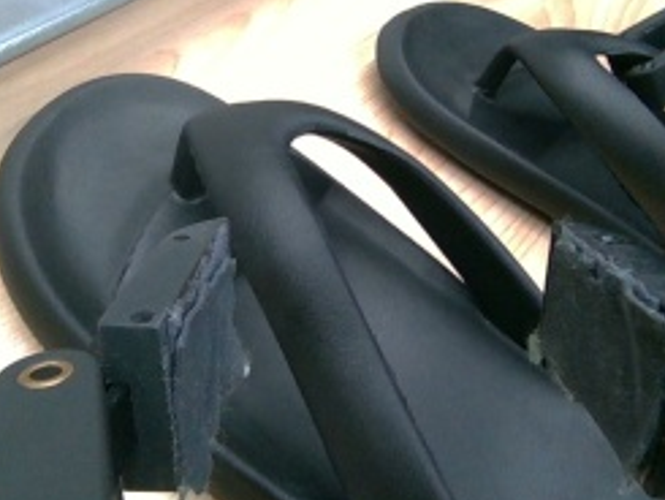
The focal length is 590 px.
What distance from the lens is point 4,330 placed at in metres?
0.178

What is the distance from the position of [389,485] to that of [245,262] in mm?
68

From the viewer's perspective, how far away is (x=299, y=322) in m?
0.152

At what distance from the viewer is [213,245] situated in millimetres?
95

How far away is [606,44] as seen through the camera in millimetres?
271

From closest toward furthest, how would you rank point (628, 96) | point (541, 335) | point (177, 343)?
point (177, 343), point (541, 335), point (628, 96)

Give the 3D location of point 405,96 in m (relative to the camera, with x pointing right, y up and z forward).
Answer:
(0.034, 0.072, 0.277)

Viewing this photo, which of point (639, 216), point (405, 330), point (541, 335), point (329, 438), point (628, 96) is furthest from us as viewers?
point (639, 216)

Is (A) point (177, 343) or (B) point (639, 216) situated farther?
(B) point (639, 216)

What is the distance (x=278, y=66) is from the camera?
0.915ft

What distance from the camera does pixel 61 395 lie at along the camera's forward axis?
6.5 cm

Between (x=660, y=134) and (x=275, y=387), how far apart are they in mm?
183

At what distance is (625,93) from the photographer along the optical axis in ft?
0.791

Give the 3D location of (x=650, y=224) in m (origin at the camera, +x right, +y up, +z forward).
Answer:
(0.142, 0.012, 0.262)

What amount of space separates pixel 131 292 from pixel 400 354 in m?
0.122

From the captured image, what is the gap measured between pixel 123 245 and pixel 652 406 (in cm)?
15.6

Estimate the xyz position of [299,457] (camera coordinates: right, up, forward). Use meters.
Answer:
(-0.009, -0.056, 0.157)

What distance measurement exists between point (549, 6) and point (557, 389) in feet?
0.963

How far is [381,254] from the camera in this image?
0.671 ft

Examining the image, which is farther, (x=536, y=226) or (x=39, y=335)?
(x=536, y=226)

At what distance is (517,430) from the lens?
0.613ft

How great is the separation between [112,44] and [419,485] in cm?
21.8

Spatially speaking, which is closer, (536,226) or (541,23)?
(536,226)
